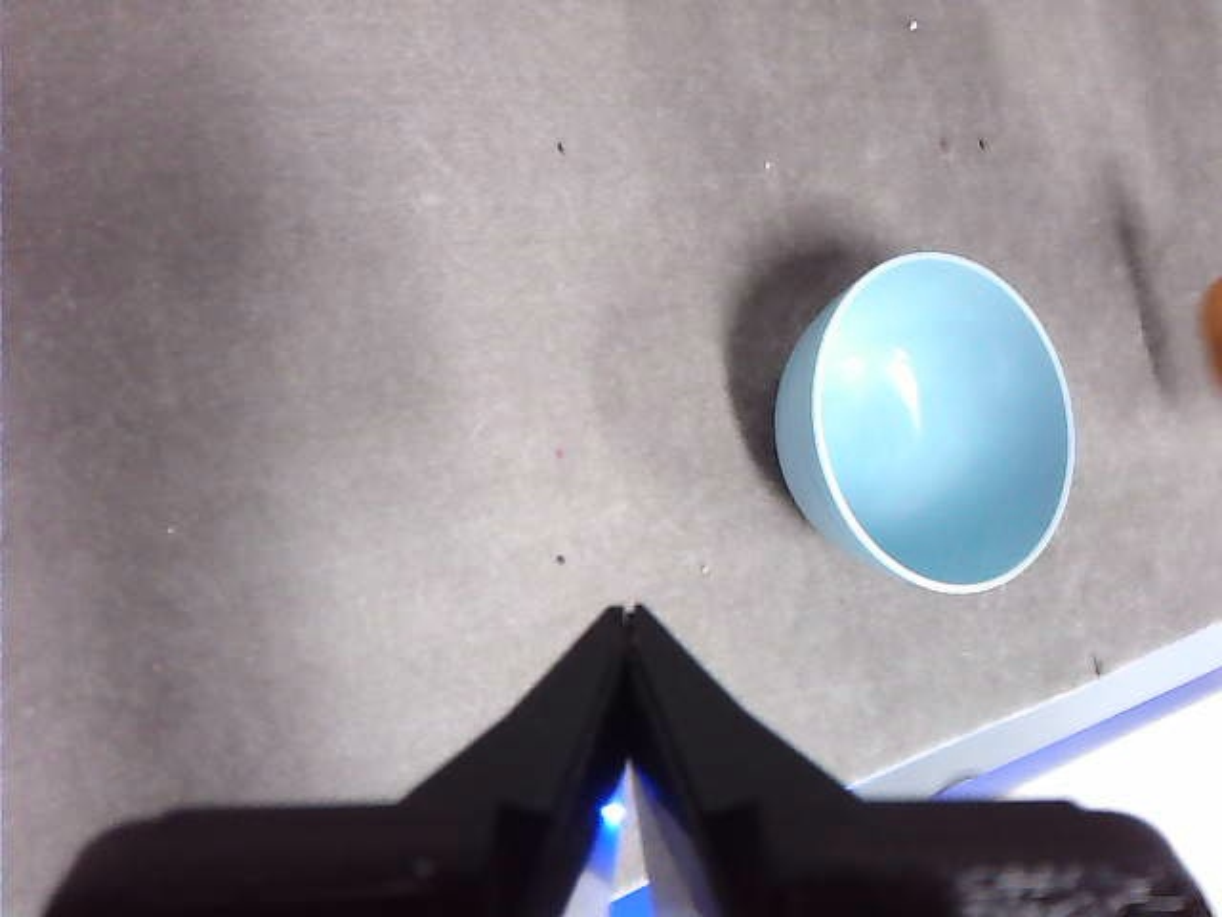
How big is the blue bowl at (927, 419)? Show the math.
True size: about 11.8 cm
Edges: (795, 348), (1068, 485)
Size in the image = sqrt((1068 - 795)^2 + (485 - 348)^2) = 305 px
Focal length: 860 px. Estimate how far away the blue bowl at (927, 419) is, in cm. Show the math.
Depth = focal length * true size / size in the image = 860 * 11.8 / 305 = 33.3 cm
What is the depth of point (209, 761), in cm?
24.6
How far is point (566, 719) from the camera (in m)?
0.095
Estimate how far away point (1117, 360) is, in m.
0.434
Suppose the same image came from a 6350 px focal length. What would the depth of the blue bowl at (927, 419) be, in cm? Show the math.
Depth = focal length * true size / size in the image = 6350 * 11.8 / 305 = 245.7 cm
